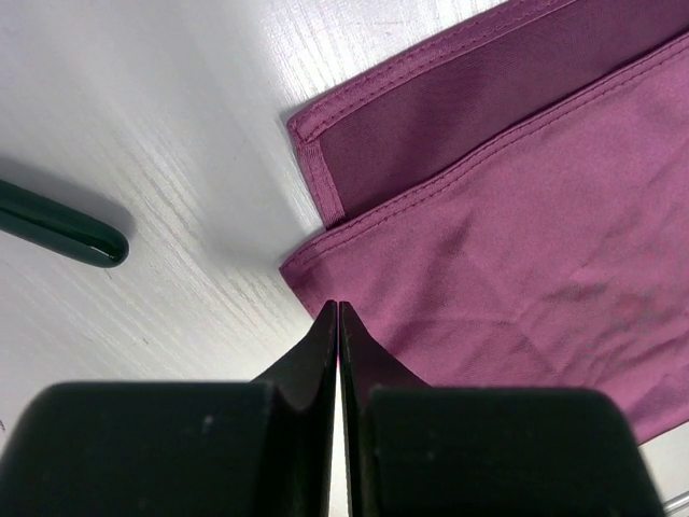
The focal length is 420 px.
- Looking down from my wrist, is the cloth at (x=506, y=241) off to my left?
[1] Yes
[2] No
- [2]
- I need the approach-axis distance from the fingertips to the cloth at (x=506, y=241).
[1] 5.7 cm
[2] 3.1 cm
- [2]
